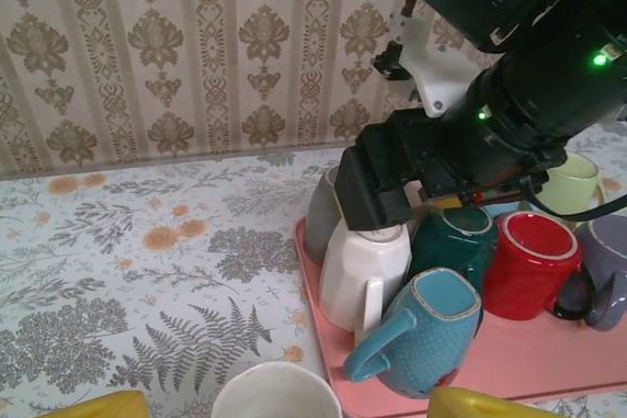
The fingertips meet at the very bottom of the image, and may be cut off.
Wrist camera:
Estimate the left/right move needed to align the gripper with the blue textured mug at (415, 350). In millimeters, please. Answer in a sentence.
Measured left/right from the fingertips, the blue textured mug at (415, 350) sits 107 mm to the right.
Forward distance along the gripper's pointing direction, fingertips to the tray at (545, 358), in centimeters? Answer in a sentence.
Measured along the approach axis, the fingertips are short of the tray at (545, 358) by 26.2 cm.
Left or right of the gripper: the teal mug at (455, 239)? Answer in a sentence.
Relative to the end effector, the teal mug at (455, 239) falls on the right.
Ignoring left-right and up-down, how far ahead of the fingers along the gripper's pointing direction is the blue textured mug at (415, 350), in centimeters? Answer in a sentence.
Depth-wise, along the approach, the blue textured mug at (415, 350) lies in front of the fingers by 20.5 cm.
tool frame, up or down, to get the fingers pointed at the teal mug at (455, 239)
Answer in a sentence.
In the gripper's own frame, the vertical direction toward the teal mug at (455, 239) is down.
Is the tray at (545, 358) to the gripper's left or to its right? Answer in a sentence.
With the gripper as reference, the tray at (545, 358) sits to the right.
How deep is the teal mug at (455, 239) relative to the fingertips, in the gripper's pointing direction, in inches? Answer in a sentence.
Along where the gripper points, the separation between its tips and the teal mug at (455, 239) is 10.9 in.
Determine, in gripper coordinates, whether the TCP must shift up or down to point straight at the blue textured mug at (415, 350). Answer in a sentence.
In the gripper's own frame, the vertical direction toward the blue textured mug at (415, 350) is down.
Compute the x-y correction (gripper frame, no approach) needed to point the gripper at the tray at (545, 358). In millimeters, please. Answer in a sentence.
To line the gripper up with the tray at (545, 358) in its own frame, it should move 260 mm to the right and 205 mm down.
